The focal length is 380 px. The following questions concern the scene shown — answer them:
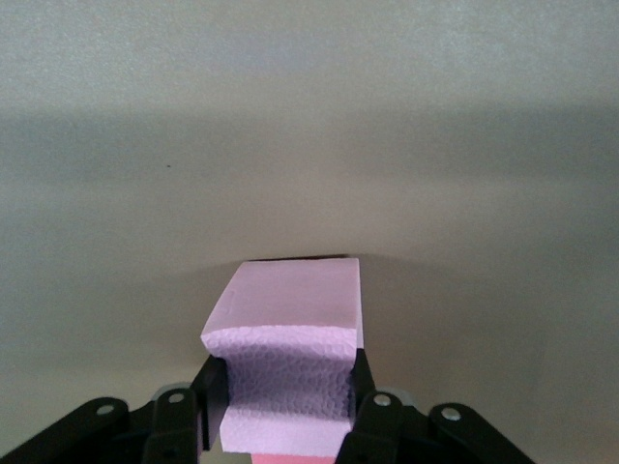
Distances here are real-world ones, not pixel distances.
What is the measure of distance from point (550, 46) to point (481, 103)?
3.4 centimetres

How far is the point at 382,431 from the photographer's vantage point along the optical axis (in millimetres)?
96

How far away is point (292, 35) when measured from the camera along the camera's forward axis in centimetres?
15.6

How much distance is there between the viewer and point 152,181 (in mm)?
179

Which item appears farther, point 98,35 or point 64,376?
point 64,376

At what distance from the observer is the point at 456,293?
0.202 meters

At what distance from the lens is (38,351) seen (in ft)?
0.713

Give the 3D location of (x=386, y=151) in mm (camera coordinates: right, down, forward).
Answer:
(34, -39, 173)

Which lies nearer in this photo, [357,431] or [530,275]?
[357,431]

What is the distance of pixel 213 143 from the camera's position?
17.3 cm

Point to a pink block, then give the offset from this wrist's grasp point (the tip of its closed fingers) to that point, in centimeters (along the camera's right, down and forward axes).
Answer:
(290, 353), offset (0.2, -2.0, -2.9)

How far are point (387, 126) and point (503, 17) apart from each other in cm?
6.2

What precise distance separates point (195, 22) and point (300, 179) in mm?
79

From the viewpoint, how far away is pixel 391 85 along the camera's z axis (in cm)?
16.3

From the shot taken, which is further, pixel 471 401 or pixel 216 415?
pixel 471 401

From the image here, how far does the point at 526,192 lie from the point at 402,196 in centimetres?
6.0

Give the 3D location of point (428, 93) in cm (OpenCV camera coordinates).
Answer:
(5.1, -6.3, 16.4)

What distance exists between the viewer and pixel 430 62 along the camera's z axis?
0.522 feet
